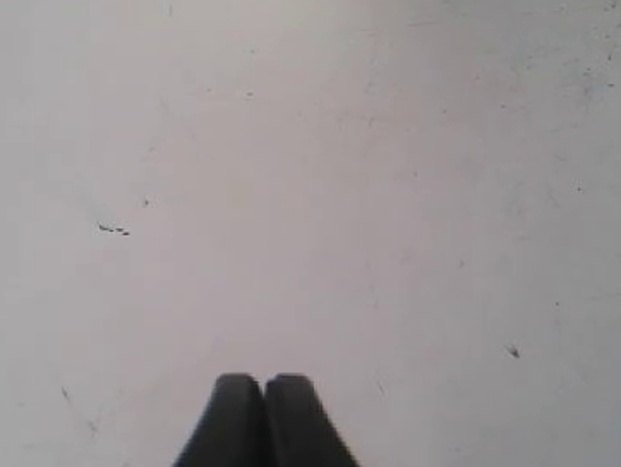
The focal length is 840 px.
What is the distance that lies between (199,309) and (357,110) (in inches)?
4.29

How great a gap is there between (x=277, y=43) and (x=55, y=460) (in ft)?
0.67

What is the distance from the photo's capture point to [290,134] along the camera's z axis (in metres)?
0.33

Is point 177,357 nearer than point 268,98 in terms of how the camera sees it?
Yes

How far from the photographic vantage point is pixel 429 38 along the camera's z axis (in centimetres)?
36.1

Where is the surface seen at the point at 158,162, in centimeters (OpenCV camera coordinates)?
(-6.0, -2.8, 33.0)

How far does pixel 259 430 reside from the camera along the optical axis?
98 mm

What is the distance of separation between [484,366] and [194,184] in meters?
0.13

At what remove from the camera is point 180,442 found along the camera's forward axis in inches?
9.72

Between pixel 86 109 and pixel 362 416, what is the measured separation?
7.55 inches

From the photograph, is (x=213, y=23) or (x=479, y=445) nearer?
(x=479, y=445)

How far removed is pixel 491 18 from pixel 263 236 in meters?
0.15

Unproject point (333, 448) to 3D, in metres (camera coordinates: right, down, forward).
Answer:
(0.002, 0.024, 0.095)

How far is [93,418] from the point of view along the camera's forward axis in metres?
0.26

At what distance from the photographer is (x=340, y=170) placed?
1.032 ft

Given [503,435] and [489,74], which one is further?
[489,74]

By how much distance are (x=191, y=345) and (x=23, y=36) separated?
0.701 ft

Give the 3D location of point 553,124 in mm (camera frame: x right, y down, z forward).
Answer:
(89, -40, 318)

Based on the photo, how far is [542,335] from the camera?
258 mm

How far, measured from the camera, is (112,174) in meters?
0.33

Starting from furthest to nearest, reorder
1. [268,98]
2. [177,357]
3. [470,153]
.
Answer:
[268,98] > [470,153] > [177,357]

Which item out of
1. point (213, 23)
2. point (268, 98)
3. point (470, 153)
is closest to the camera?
point (470, 153)

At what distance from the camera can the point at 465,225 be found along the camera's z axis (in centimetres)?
29.0
